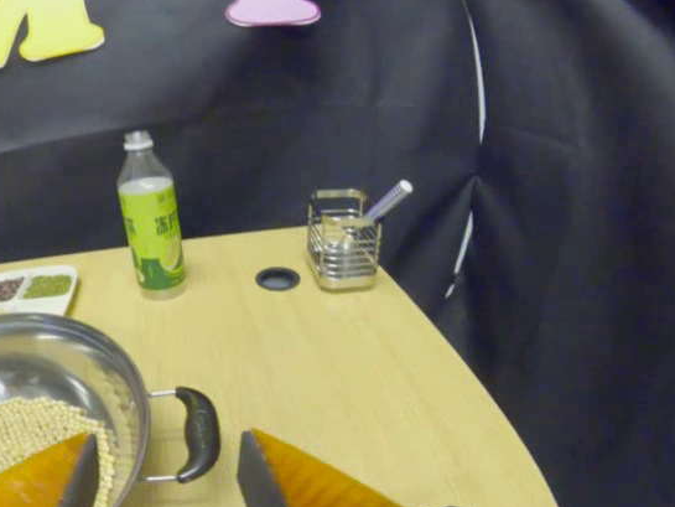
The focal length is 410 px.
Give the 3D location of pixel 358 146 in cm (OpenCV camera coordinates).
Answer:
(5.6, -23.3, 77.0)

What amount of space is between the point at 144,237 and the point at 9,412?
0.26 m

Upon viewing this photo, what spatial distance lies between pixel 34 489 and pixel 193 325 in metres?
0.34

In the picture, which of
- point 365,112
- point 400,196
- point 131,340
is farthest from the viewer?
point 365,112

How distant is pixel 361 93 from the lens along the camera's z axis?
2.382ft

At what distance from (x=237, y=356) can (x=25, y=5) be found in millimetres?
744

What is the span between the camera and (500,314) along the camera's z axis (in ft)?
2.83

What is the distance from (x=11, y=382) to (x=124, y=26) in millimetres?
650

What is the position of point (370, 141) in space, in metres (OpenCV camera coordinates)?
(0.083, -0.246, 0.774)

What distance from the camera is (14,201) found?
1.744 ft

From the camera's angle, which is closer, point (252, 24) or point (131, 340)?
point (131, 340)

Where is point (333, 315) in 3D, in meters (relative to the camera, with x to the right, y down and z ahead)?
(-0.002, 0.076, 0.441)

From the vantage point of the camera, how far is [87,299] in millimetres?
419

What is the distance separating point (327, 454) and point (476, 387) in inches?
6.59

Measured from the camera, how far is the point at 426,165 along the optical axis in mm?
838

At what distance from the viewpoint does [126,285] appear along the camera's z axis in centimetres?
45.6

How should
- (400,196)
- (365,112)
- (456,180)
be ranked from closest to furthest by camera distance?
(400,196)
(365,112)
(456,180)

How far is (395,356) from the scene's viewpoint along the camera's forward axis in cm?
38.4

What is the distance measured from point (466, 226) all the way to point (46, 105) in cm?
93.2

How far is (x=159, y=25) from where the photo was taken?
0.54 meters

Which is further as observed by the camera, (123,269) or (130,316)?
(123,269)

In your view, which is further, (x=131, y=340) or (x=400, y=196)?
(x=400, y=196)

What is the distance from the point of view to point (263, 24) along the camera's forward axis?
0.60 meters
